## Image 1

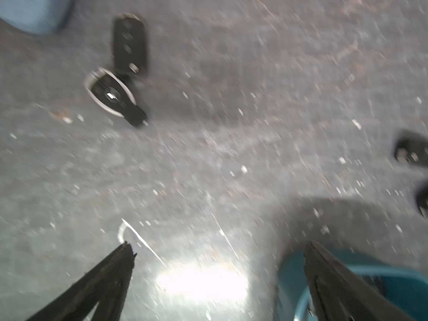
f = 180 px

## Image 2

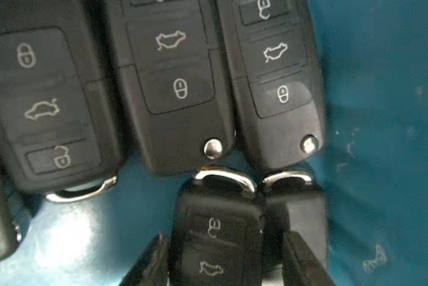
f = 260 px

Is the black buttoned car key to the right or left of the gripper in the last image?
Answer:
Left
